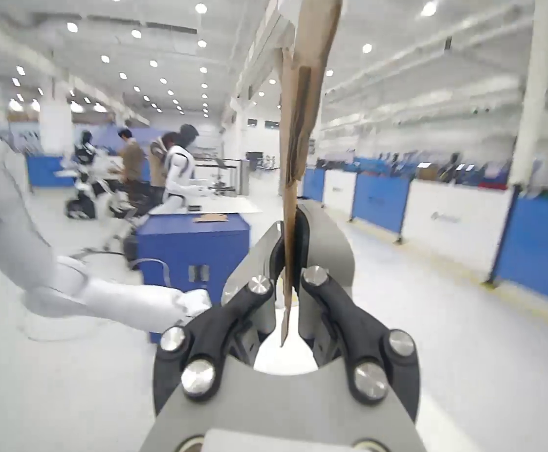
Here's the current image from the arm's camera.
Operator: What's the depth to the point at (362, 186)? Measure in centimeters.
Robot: 497.7
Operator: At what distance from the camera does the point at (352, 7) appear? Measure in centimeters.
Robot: 377.7
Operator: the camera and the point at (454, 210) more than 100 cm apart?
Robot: yes
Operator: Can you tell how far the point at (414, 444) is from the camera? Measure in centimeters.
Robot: 4.6
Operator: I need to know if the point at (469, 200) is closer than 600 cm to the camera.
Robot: yes
